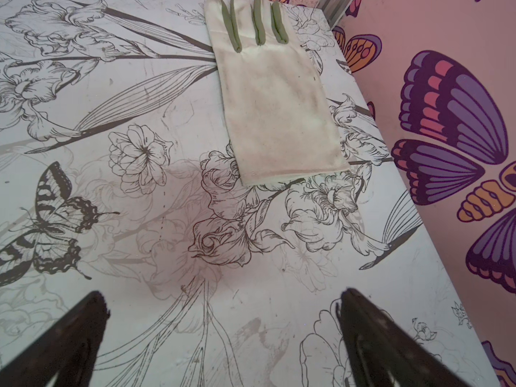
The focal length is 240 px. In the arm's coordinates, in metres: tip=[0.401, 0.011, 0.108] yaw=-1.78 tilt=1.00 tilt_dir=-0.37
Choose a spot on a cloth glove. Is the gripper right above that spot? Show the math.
Cloth glove: pixel (280, 124)
Spot straight below the gripper: (192, 310)
Gap right in the picture ≈ 0.085 m
Gap up in the picture ≈ 0.169 m
Picture right, in the arm's axes = (cos(yaw), sin(yaw)) = (cos(-1.78), sin(-1.78)) = (-0.208, -0.978)
Picture up, in the arm's axes = (-sin(yaw), cos(yaw)) = (0.978, -0.208)
Move = gap right × picture right + gap up × picture up = 0.085 × (-0.208, -0.978) + 0.169 × (0.978, -0.208) = (0.148, -0.118) m
Goal = tip + move = (0.401, 0.011) + (0.148, -0.118) = (0.549, -0.107) m
Distance to move = √(0.148² + (-0.118)²) = 0.189 m
Lined up (within 0.02 m)? 0.189 ≥ 0.02, so no
